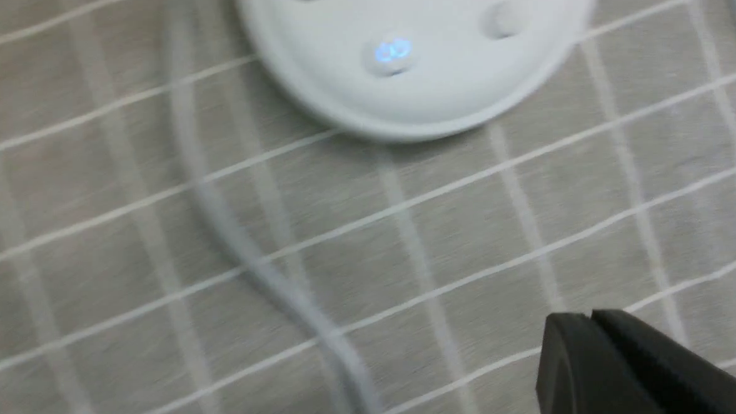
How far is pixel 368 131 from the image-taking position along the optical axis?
216mm

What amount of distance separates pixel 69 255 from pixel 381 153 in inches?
5.38

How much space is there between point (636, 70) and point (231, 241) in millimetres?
190

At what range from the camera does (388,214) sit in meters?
0.24

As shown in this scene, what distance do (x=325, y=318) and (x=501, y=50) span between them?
13.0 cm

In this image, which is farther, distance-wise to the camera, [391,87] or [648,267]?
[648,267]

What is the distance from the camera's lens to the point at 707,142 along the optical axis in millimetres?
251

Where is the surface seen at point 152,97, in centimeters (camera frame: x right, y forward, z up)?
(-8.9, 23.6, 4.5)

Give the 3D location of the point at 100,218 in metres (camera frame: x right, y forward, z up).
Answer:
(-0.111, 0.237, -0.005)

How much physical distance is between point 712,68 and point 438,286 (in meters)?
0.16

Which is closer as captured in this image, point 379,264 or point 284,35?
point 284,35

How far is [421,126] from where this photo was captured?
217 mm

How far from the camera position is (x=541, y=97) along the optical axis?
0.806 ft

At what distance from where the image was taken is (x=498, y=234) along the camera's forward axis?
0.808 ft

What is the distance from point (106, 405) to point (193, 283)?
0.203ft

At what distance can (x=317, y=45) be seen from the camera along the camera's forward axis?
0.21 metres

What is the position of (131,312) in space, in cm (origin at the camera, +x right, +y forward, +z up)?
(-9.9, 23.7, -4.4)

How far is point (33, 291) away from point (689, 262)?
0.28m

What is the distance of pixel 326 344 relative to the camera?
0.795 feet

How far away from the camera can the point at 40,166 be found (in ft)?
0.77
